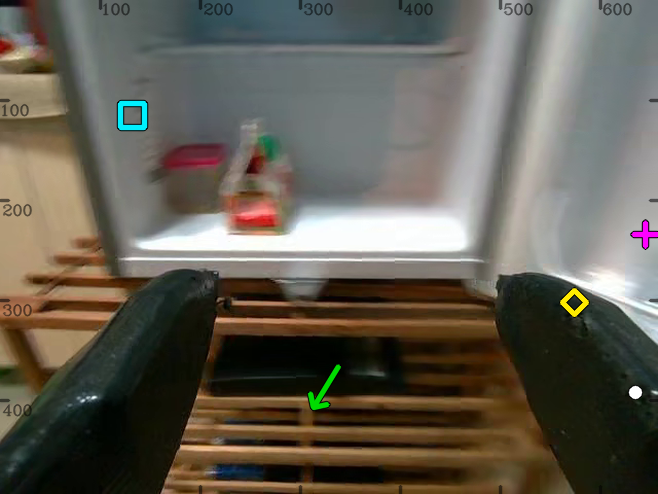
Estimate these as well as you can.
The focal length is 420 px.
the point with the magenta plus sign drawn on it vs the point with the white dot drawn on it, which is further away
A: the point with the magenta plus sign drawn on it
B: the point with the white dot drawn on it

A

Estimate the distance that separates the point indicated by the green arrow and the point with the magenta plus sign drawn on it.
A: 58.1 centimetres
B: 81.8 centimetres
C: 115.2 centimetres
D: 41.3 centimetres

D

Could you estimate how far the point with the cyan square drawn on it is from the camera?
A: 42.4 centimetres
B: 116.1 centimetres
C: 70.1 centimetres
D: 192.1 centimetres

A

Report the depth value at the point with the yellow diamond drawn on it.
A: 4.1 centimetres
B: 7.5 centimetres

B

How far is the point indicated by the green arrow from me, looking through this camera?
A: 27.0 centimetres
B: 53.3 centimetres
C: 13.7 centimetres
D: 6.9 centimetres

B

